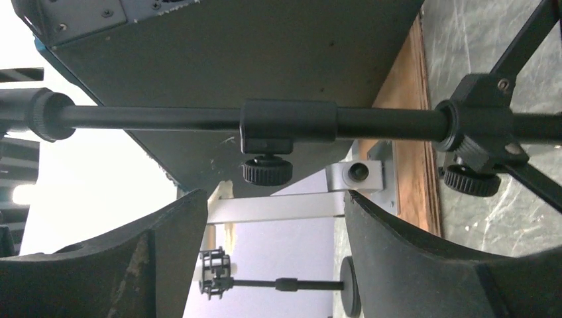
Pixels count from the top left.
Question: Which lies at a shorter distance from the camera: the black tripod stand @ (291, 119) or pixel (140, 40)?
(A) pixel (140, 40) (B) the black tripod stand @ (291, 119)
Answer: (B)

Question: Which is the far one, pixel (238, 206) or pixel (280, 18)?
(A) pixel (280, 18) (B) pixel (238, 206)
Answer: (B)

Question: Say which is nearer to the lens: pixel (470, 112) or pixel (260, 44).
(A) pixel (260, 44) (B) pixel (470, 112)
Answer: (B)

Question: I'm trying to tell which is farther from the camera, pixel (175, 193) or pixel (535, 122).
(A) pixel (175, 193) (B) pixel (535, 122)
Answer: (A)

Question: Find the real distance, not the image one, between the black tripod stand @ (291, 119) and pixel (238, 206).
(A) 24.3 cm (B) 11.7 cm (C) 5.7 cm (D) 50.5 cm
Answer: (A)

